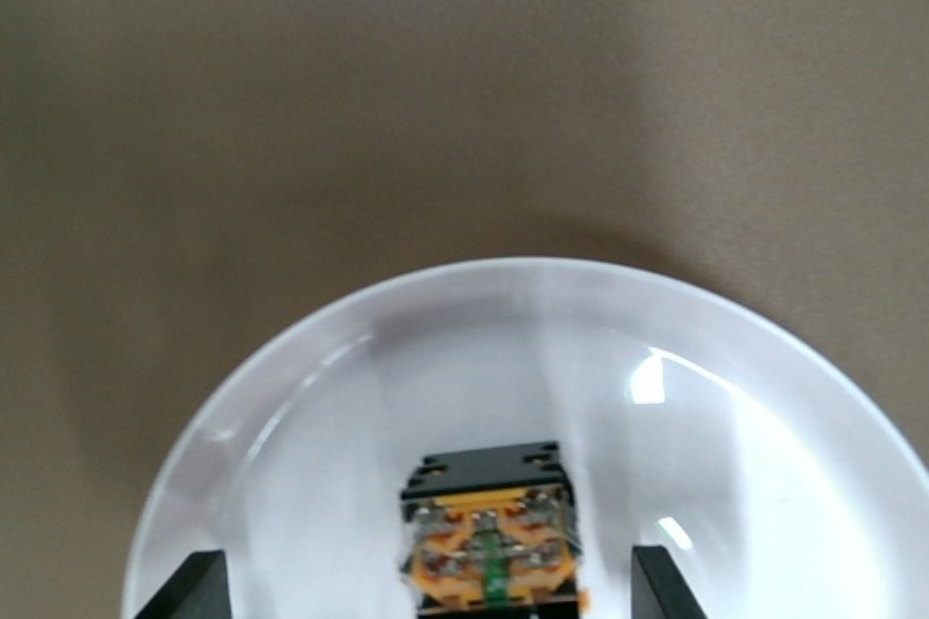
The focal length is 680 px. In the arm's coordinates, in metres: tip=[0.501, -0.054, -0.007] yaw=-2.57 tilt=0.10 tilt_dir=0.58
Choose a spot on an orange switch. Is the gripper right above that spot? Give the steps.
Orange switch: pixel (492, 563)
Where the gripper would land: (429, 559)
Offset right in the image ≈ 0.018 m
Offset up in the image ≈ 0.015 m
Image right, in the arm's axes = (cos(yaw), sin(yaw)) = (cos(-2.57), sin(-2.57)) = (-0.841, -0.541)
Image up, in the arm's axes = (-sin(yaw), cos(yaw)) = (0.541, -0.841)
Move = offset right * image right + offset up * image up = 0.018 * (-0.841, -0.541) + 0.015 * (0.541, -0.841) = (-0.007, -0.022) m
New position = tip + move = (0.501, -0.054) + (-0.007, -0.022) = (0.494, -0.076) m
Length of the move = sqrt((-0.007)^2 + (-0.022)^2) = 0.023 m
Lined up (within 0.02 m)? 0.023 >= 0.02, so no
